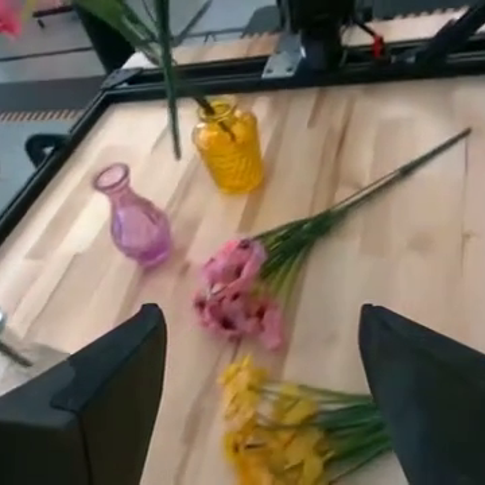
> Horizontal direction for moving the yellow vase at (228, 140) to the pink vase at (134, 217)? (left/right)
left
> The pink sprig at (241, 288) is the destination. Which way should the pink vase at (134, 217) be pushed: left or right?
right
> To end up at the yellow sprig at (275, 425), does the yellow vase at (228, 140) have to move farther from the camera or closer to it?
closer
> With the gripper camera view in mind, would the yellow vase at (228, 140) be wider than 2.8 centimeters?
yes
> Thinking about the pink vase at (134, 217), would the yellow sprig at (275, 425) need to go farther away from the camera or closer to the camera to end up in the same spot?
farther
> For the yellow sprig at (275, 425) to end up at the pink vase at (134, 217), does it shift right or left?
left
